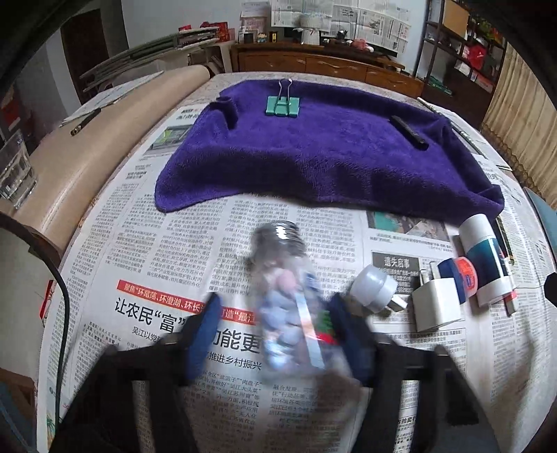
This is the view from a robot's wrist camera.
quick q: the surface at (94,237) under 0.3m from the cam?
yes
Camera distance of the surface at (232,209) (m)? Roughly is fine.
Estimated at 0.16m.
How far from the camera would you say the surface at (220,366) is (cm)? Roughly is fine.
The depth is 10cm.
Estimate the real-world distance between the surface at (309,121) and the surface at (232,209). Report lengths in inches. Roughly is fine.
About 6in apart.
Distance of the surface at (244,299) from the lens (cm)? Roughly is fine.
12cm or so.
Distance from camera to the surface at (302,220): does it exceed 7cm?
yes
